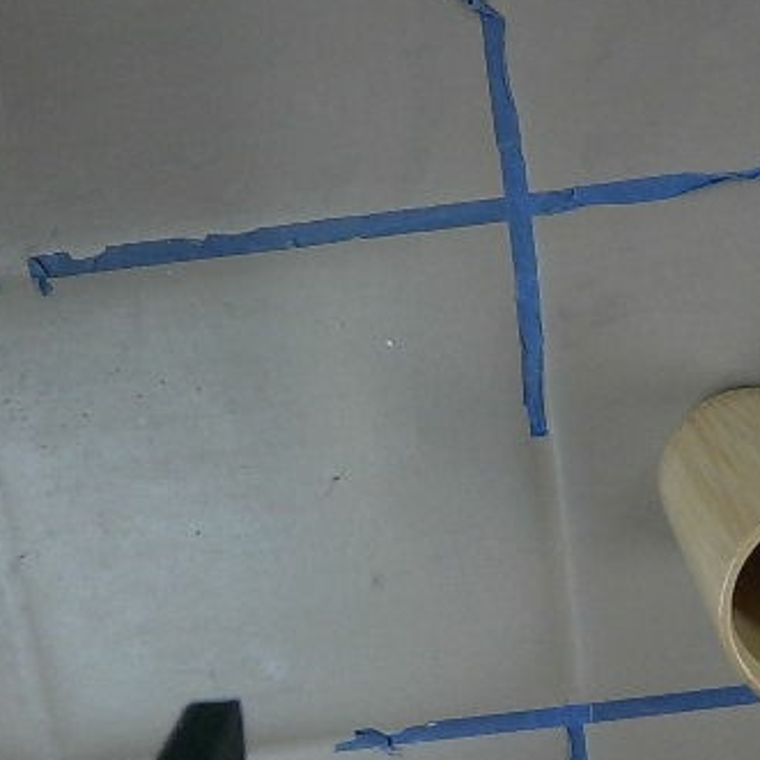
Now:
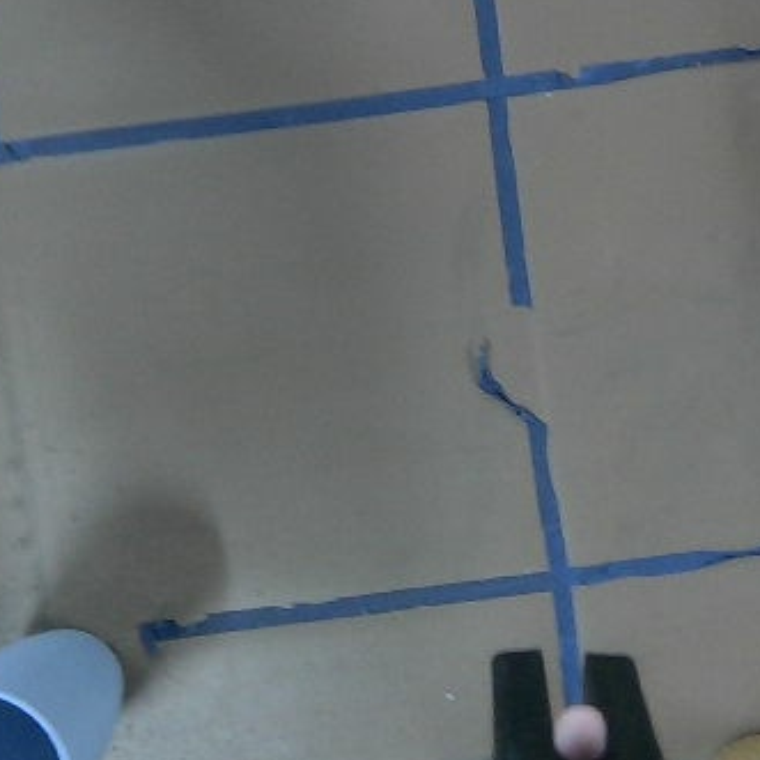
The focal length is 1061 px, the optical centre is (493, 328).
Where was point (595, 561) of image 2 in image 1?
[560, 185]
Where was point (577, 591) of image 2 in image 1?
[538, 221]
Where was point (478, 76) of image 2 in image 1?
out of view
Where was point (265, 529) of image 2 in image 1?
[169, 144]
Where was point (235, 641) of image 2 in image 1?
[141, 279]
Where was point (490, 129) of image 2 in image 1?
out of view
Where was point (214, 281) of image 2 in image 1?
out of view
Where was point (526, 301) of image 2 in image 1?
out of view
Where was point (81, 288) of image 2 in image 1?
out of view
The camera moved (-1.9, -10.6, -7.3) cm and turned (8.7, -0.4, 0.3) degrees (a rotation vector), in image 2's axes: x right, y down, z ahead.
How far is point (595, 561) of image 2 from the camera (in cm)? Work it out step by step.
In image 1: (560, 185)
Lens distortion: small
With the camera's turn undone = (560, 185) rotated by (-8.7, 0.4, -0.3) degrees = (567, 347)
Parallax in y = 347 - 561 = -214 px
Pixels from centre = 347 - 328 = 19 px
Depth = (focal length * move down - pixels from centre * move ahead) / parallax = (1061 * (-10.6) - 19 * (-7.3)) / (-214) = (-11246.6 - (-138.7)) / (-214) = -11107.9 / (-214) = 51.9 cm
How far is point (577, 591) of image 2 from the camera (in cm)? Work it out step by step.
In image 1: (538, 221)
Lens distortion: small
With the camera's turn undone = (538, 221) rotated by (-8.7, 0.4, -0.3) degrees = (545, 382)
Parallax in y = 382 - 591 = -209 px
Pixels from centre = 382 - 328 = 54 px
Depth = (focal length * move down - pixels from centre * move ahead) / parallax = (1061 * (-10.6) - 54 * (-7.3)) / (-209) = (-11246.6 - (-394.2)) / (-209) = -10852.4 / (-209) = 51.9 cm
